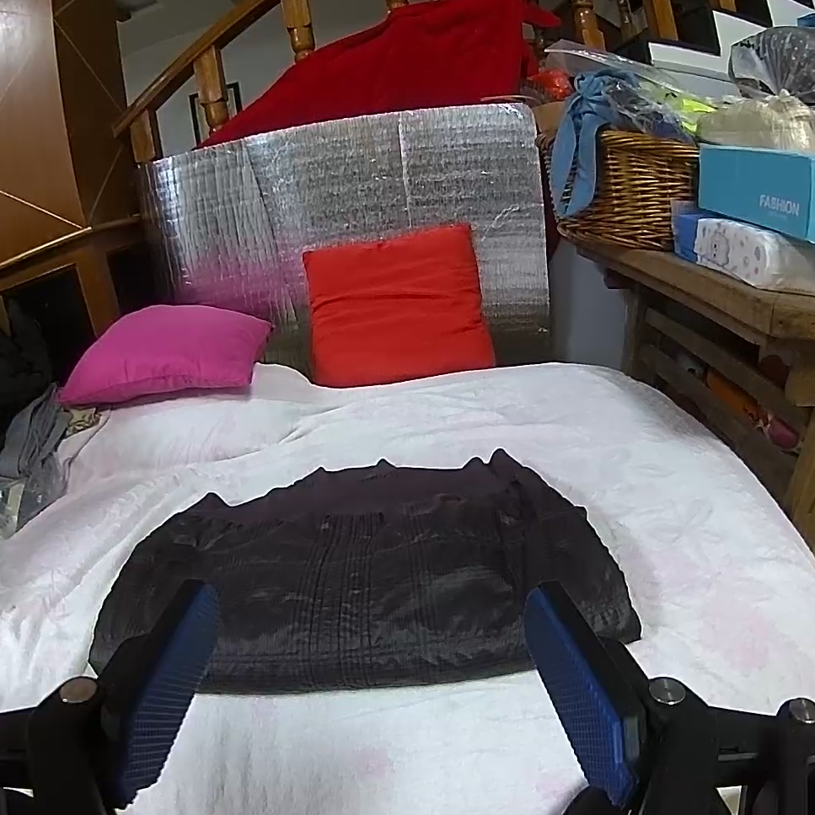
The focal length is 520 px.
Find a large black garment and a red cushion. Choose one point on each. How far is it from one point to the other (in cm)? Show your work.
Large black garment: at (383, 575), depth ≈ 45.1 cm
Red cushion: at (397, 308), depth ≈ 112.5 cm
Difference in the image plane ≈ 41.9 cm
Depth difference = 112.5 - 45.1 = 67.4 cm
Straight-line distance = √(difference in the image plane² + depth difference²) = √(41.9² + 67.4²) = 79.4 cm
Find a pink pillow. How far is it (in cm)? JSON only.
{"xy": [163, 347], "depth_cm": 90.7}
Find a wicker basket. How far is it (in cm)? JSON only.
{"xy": [645, 172], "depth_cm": 70.5}
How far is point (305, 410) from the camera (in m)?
0.951
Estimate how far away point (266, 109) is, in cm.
105.2
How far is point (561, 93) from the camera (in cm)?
76.2
